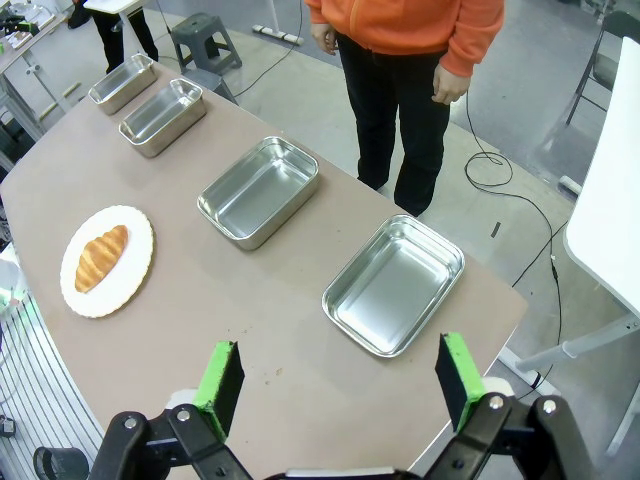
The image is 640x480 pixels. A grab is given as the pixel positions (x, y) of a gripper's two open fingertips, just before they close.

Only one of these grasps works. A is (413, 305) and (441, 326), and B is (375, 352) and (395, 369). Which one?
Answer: A

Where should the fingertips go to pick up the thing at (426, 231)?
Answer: [[356, 244], [386, 259]]

